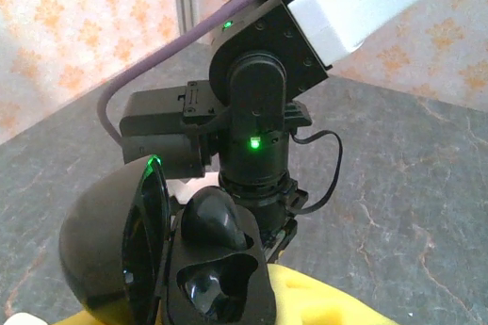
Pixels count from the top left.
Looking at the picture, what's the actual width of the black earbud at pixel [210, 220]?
1.3 centimeters
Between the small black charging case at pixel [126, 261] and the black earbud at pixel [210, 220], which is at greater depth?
The black earbud
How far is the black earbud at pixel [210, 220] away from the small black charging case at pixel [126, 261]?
2.4 centimeters
